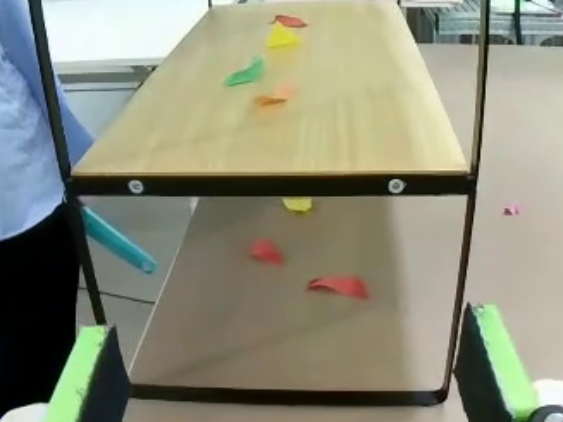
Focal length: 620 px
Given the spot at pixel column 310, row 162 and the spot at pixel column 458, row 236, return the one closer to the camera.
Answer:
spot at pixel column 310, row 162
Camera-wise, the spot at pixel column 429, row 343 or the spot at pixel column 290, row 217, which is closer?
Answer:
spot at pixel column 429, row 343
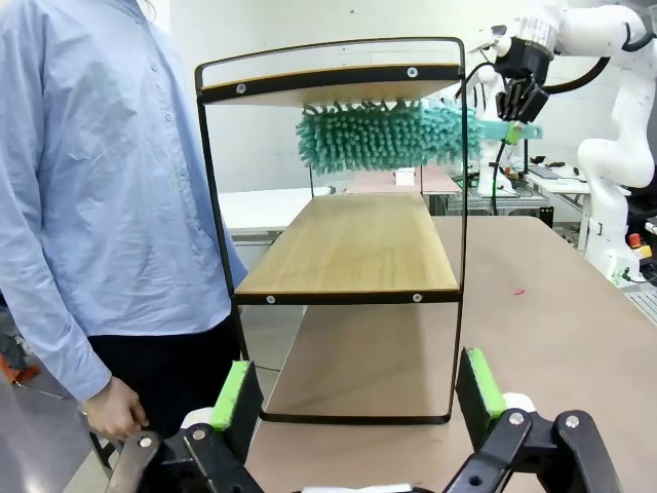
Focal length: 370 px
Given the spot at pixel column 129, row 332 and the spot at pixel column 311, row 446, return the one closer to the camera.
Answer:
spot at pixel column 311, row 446
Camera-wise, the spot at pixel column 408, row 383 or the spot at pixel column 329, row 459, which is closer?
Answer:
spot at pixel column 329, row 459
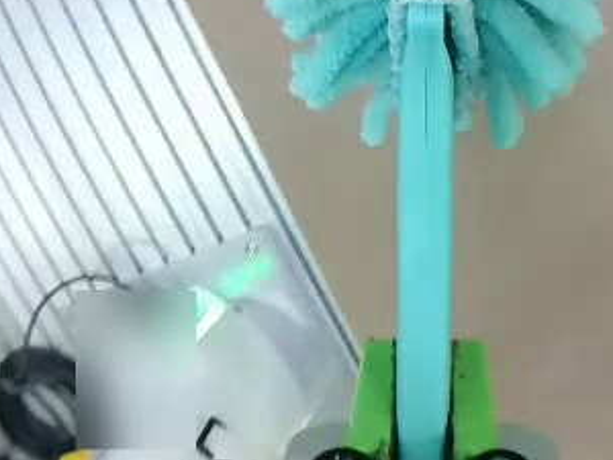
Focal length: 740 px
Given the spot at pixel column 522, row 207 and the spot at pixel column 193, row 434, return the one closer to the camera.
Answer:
spot at pixel column 522, row 207
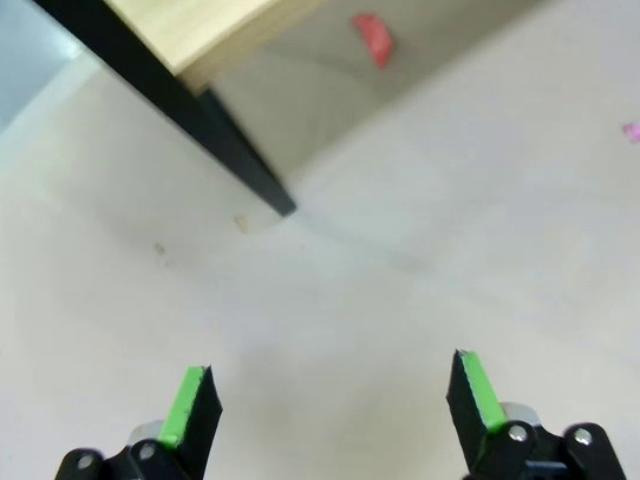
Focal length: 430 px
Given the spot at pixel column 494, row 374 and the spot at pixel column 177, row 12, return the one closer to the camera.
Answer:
spot at pixel column 177, row 12
